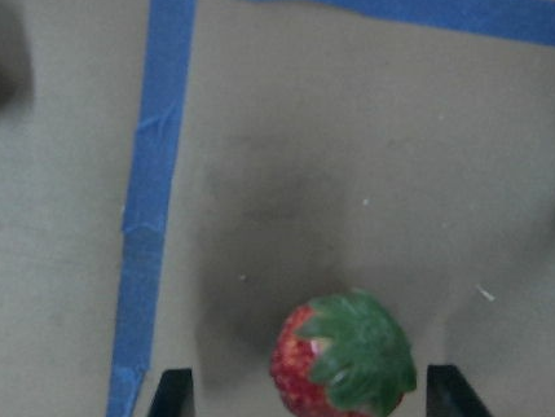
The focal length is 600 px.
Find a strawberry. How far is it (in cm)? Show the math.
Location: (343, 372)
Opposite edges: (280, 394), (402, 333)
Size in the image = √((402 - 280)² + (394 - 333)²) = 136 px
Physical size ≈ 3.1 cm
Distance from the camera = focal length × physical size / size in the image = 600 × 3.1 / 136 = 13.7 cm
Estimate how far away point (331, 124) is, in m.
0.141
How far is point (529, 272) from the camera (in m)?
0.154
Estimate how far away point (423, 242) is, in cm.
15.1
